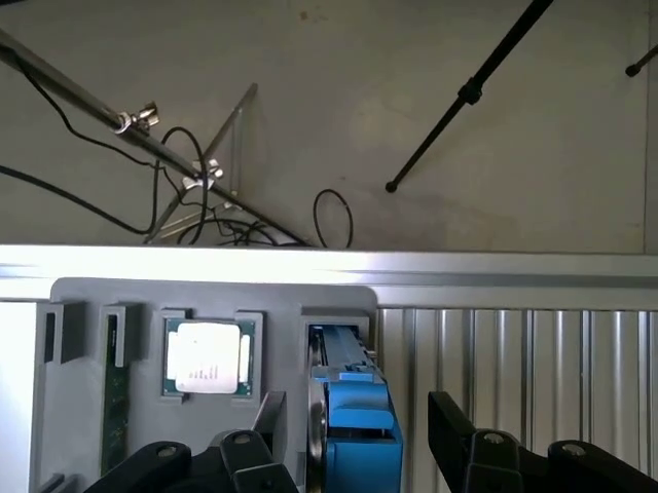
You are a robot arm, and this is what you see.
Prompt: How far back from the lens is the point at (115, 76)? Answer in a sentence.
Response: The point at (115, 76) sits about 112.0 cm away.

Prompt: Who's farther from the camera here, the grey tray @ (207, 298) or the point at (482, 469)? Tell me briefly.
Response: the grey tray @ (207, 298)

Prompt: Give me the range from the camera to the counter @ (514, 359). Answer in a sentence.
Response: It's roughly 27.0 cm from the lens.

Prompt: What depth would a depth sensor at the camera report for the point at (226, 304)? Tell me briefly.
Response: Roughly 25.9 cm.

